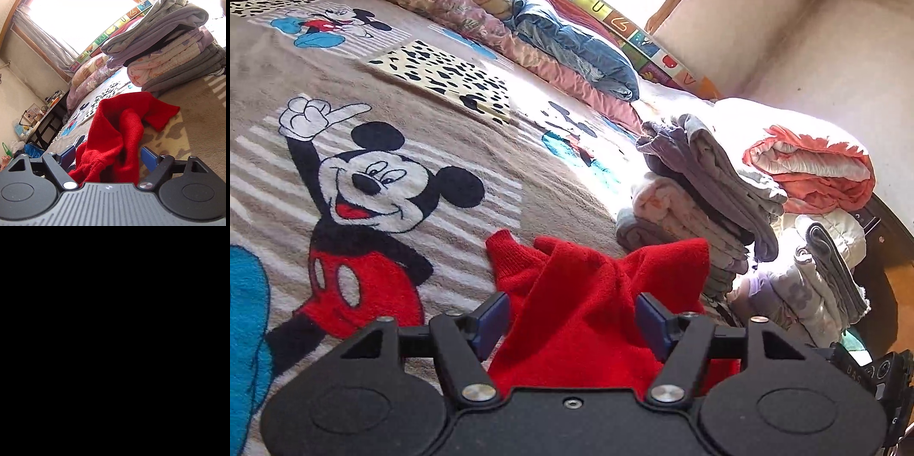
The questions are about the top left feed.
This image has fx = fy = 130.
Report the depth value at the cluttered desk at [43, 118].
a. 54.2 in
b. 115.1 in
a
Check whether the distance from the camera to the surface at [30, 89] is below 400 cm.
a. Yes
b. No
a
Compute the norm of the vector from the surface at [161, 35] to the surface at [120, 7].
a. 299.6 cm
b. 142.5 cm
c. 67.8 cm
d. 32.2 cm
b
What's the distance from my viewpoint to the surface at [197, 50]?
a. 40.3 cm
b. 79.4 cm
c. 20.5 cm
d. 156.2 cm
c
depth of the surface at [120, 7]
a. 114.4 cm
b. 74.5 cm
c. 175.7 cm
a
